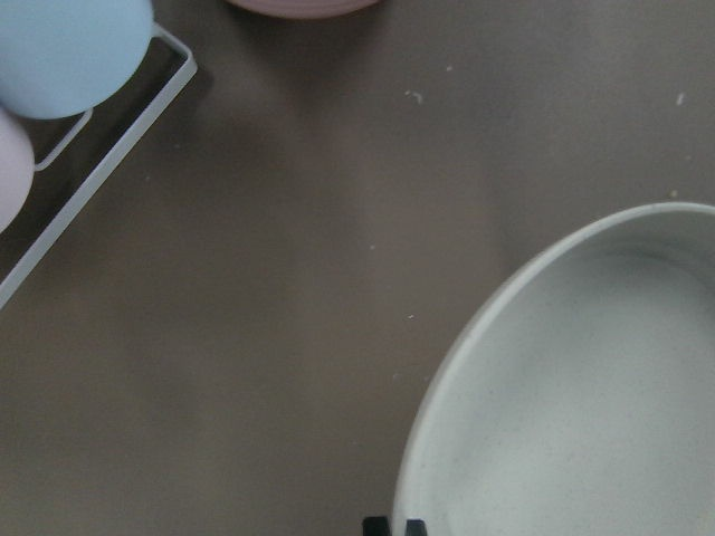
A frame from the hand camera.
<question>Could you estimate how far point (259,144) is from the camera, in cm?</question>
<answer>The camera is 28.7 cm from point (259,144).</answer>
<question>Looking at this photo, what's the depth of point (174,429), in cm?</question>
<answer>Roughly 27.3 cm from the viewpoint.</answer>
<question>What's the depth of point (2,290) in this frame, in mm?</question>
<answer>The camera is 268 mm from point (2,290).</answer>
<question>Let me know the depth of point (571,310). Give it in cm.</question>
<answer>That's 19.4 cm.</answer>
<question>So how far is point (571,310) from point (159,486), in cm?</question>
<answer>Estimated: 22.1 cm.</answer>
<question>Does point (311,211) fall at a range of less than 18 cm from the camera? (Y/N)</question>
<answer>N</answer>
